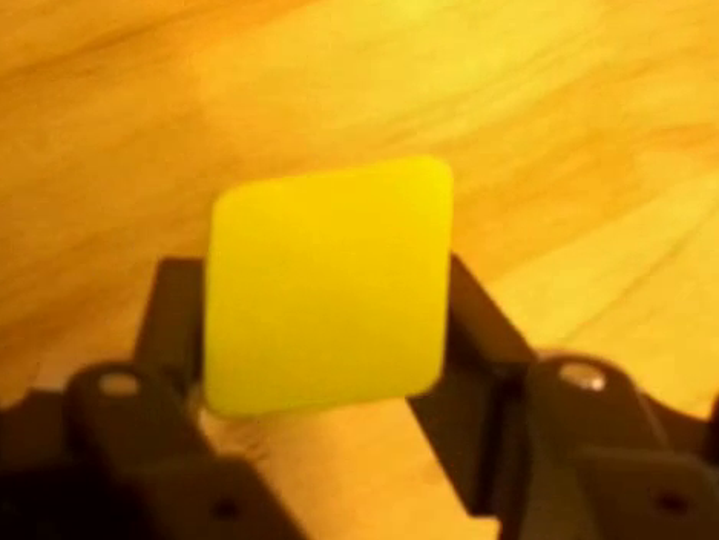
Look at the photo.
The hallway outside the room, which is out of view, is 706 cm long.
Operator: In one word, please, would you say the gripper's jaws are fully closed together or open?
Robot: Open
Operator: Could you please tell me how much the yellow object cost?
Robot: I'm sorry, but the photo can't show what it cost.
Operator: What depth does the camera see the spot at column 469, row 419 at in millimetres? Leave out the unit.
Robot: 151
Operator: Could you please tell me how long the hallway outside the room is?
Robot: It is 706 cm long.
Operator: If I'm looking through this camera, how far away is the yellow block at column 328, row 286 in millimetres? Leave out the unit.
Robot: 145
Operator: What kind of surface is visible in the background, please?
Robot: A light wooden surface
